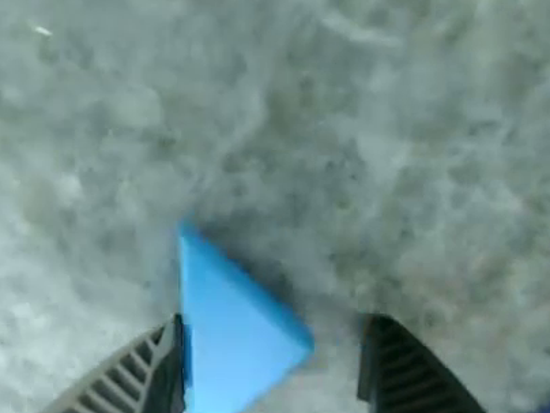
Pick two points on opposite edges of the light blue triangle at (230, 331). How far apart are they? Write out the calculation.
True size ≈ 2.4 cm
Opposite edges: (185, 334), (309, 328)
Size in the image = √((309 - 185)² + (334 - 328)²) = 124 px
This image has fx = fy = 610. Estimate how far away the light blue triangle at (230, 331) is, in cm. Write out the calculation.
Distance from the camera = focal length × true size / size in the image = 610 × 2.4 / 124 = 11.8 cm
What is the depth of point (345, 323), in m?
0.121
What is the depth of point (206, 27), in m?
0.099
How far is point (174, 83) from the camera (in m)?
0.103
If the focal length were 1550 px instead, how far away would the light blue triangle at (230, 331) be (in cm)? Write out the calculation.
Distance from the camera = focal length × true size / size in the image = 1550 × 2.4 / 124 = 30.0 cm
